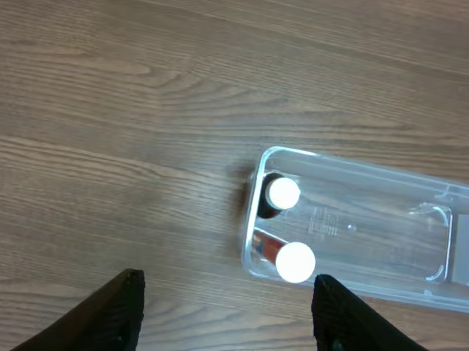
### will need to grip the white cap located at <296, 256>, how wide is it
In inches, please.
About 1.4in

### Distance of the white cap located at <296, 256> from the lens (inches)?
About 10.8in

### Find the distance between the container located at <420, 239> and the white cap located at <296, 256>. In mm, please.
About 268mm

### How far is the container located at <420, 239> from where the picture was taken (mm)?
About 444mm

